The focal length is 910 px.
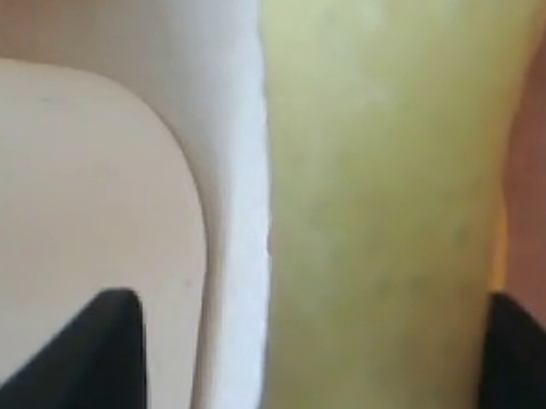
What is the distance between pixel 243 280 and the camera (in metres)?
0.22

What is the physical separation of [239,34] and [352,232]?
0.13m

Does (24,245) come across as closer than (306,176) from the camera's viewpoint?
No

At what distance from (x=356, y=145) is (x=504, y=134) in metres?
0.02

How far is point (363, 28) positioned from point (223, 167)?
0.434 ft

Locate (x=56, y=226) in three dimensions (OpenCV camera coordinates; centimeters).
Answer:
(-4.2, 0.4, 18.0)

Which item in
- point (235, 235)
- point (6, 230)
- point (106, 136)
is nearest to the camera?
point (6, 230)

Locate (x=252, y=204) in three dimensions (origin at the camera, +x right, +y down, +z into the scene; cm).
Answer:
(-0.5, 0.0, 21.8)

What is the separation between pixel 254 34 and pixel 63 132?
0.174ft

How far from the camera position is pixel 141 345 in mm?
117

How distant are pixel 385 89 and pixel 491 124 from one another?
1.3cm

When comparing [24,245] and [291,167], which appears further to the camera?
[24,245]

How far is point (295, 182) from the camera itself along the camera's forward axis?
10.1cm

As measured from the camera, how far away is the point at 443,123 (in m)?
0.09

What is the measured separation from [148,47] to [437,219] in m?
0.15

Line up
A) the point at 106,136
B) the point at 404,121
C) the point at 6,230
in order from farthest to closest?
the point at 106,136 > the point at 6,230 > the point at 404,121

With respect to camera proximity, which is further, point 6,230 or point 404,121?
point 6,230

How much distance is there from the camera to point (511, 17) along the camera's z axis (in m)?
0.09

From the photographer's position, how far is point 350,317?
99mm

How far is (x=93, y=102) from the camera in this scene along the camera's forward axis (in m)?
0.21

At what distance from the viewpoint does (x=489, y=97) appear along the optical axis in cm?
9.5

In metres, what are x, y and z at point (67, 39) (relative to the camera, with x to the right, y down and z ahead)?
(-0.058, -0.046, 0.255)

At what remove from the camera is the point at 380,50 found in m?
0.09
